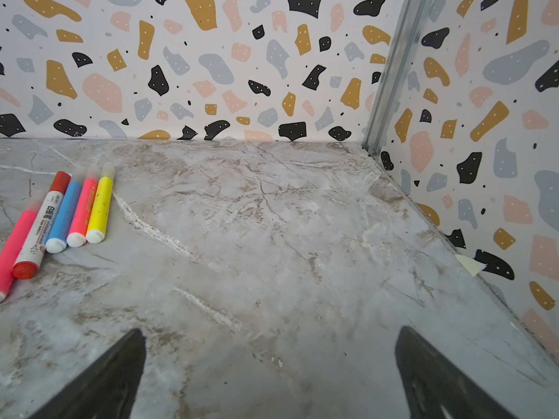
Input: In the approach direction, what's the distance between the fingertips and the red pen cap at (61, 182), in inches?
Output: 8.5 inches or so.
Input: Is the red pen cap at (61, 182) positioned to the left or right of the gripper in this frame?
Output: Should be left.
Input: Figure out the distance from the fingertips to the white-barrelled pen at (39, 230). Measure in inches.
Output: It's 10.5 inches.
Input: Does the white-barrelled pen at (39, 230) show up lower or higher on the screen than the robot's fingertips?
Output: The white-barrelled pen at (39, 230) is higher in the image.
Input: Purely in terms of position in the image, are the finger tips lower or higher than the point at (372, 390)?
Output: The finger tips are higher in the image.
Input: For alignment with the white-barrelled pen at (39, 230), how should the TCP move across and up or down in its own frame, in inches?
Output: Move the gripper 8.6 inches left and 2.0 inches down.
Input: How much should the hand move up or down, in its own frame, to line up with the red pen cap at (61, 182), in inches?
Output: For the arm to point straight at the red pen cap at (61, 182), its up/down shift in the gripper's own frame is 1.4 inches down.
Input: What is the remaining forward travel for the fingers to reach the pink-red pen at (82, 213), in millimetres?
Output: The pink-red pen at (82, 213) is 170 millimetres ahead.
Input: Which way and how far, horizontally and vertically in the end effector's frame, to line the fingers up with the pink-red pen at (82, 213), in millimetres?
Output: In the gripper frame, pointing the fingers straight at the pink-red pen at (82, 213) calls for a shift of 194 millimetres left and 49 millimetres down.
